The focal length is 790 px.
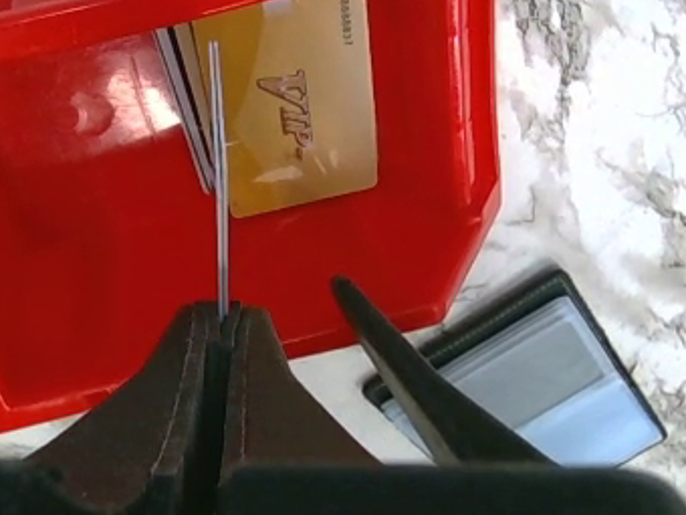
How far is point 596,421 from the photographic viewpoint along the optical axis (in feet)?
1.360

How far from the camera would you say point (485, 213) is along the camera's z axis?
269mm

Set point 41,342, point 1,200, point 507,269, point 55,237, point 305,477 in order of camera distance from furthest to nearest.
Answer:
point 507,269
point 55,237
point 1,200
point 41,342
point 305,477

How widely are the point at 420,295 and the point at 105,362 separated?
0.325 ft

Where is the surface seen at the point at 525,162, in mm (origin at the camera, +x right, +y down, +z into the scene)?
(71, -38, 319)

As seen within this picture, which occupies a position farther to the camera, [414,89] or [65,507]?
[414,89]

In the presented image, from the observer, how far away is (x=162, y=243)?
282 millimetres

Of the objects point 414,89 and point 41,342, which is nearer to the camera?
point 41,342

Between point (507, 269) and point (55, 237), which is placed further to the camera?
point (507, 269)

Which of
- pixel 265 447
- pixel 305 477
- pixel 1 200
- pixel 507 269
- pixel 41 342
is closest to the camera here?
pixel 305 477

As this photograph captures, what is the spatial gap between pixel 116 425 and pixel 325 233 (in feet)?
0.633

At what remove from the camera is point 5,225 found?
261 mm

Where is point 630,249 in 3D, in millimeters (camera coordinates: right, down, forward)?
(125, -4, 361)

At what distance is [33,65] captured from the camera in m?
0.243

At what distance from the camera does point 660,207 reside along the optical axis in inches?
13.81

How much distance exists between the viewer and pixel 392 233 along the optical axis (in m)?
0.273

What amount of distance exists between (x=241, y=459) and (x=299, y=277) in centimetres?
18.2

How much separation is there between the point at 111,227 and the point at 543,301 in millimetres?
187

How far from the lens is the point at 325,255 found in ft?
0.876

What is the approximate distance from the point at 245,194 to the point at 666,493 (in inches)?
9.67

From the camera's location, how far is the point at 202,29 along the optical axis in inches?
9.28

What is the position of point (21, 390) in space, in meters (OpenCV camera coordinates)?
(-0.095, 0.039, 0.226)

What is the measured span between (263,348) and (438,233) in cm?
16.1
